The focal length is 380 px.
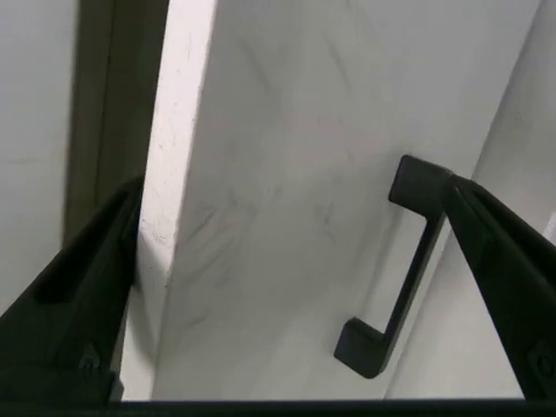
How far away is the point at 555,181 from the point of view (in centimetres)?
20.7

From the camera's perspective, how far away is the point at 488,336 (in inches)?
9.66

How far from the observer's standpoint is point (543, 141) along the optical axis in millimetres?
210

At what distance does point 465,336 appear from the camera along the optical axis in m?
0.251

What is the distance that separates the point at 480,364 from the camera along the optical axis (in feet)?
0.814

